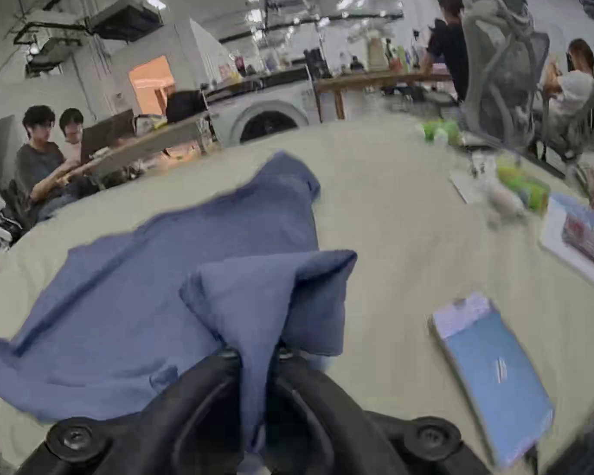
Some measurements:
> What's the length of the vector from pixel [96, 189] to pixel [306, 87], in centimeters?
148.7
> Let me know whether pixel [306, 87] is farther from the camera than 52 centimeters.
Yes.
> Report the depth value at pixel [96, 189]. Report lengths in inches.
49.2
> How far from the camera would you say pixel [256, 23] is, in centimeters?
554.7
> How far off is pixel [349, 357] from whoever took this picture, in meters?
0.198
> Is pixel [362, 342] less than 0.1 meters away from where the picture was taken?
No.
